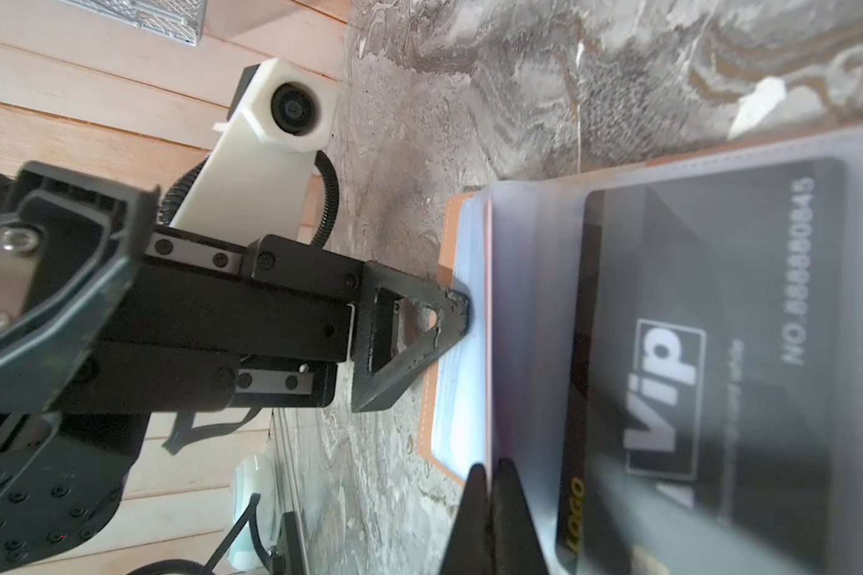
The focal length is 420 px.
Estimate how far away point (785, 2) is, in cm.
8.3
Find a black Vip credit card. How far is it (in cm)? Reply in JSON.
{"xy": [704, 360], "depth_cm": 7.9}
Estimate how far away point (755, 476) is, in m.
0.07
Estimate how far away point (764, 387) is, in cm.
7.1
